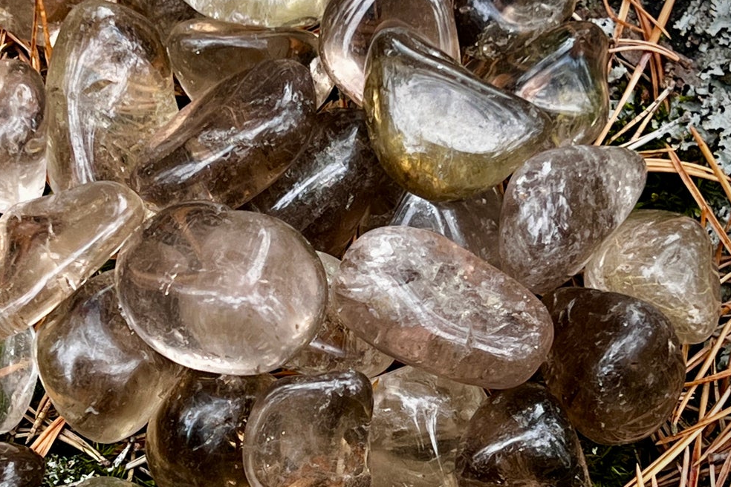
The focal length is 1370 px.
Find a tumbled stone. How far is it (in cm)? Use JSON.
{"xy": [441, 307], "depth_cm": 18.2}
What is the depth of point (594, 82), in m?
0.195
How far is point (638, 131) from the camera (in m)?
0.204
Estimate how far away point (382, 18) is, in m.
0.189
